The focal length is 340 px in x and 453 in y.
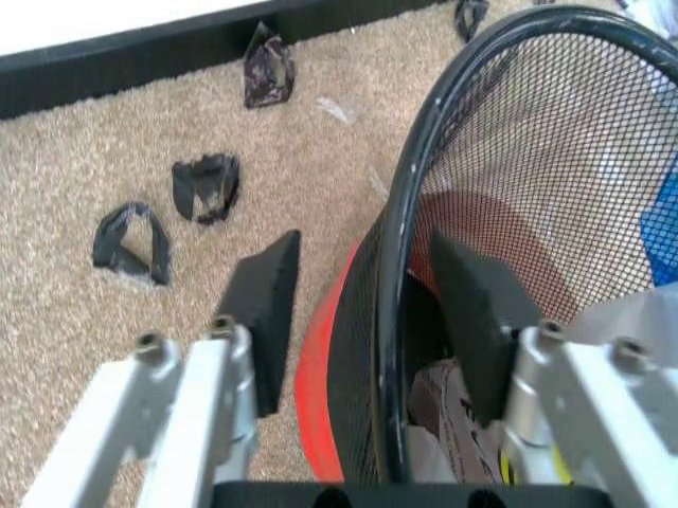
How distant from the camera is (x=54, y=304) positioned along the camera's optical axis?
0.285 metres

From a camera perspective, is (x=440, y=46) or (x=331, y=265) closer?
(x=331, y=265)

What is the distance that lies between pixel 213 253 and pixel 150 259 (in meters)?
0.055

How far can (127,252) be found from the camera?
0.309m

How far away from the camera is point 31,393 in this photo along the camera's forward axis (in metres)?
0.269

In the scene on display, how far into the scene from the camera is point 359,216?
1.303ft

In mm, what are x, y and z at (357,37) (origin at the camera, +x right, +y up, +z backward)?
(24, 213, -446)

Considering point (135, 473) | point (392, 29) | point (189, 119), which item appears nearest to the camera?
point (135, 473)

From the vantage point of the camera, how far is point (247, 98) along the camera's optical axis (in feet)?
1.238

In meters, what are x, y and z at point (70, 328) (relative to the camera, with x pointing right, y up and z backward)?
(-0.226, -0.046, -0.285)

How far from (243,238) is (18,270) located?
0.601 feet

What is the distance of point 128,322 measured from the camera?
0.300 meters

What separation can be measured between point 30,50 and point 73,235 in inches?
4.48

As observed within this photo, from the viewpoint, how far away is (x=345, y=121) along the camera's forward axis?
41.7cm

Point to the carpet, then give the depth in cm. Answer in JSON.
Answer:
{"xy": [95, 137], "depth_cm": 32.1}

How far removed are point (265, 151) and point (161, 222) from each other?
119mm

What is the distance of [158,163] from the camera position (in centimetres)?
33.6

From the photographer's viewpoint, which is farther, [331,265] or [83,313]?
[331,265]
